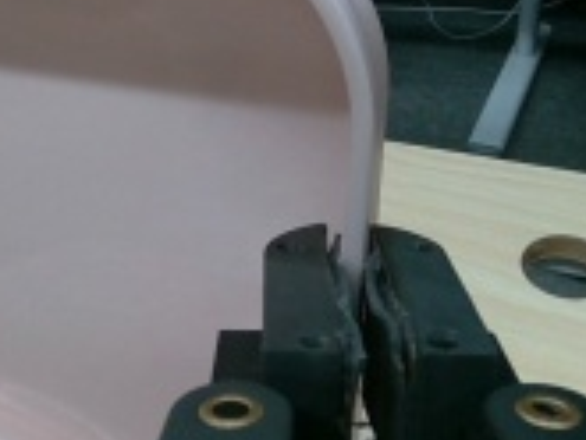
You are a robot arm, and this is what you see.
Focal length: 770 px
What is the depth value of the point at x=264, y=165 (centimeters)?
Along the camera's viewing axis, the point at x=264, y=165 is 12.8 cm out.
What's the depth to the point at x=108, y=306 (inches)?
The point at x=108, y=306 lies at roughly 6.6 in from the camera.
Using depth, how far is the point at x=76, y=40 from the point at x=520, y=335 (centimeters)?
The actual distance between the point at x=76, y=40 and the point at x=520, y=335 is close to 30.7 cm.
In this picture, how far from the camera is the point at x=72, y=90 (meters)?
Relative to the camera, the point at x=72, y=90 sits at a depth of 0.149 m.
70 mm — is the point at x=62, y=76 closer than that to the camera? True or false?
False
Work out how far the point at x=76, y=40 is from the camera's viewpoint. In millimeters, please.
Looking through the camera, the point at x=76, y=40 is about 142 mm away.
